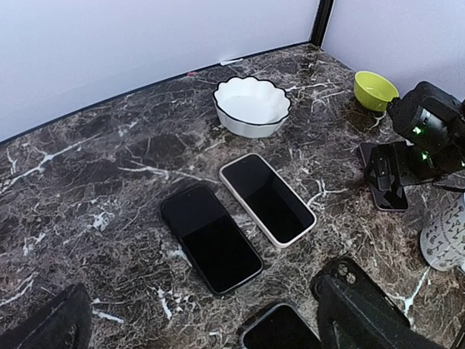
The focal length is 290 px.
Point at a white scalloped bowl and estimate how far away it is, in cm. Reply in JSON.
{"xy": [252, 107], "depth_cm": 52.4}
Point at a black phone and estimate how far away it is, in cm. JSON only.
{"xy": [282, 328], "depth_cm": 26.9}
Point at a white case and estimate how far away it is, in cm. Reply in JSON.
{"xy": [265, 230], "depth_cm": 35.9}
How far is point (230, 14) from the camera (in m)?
0.601
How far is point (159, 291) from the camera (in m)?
0.309
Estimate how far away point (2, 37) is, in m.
0.369
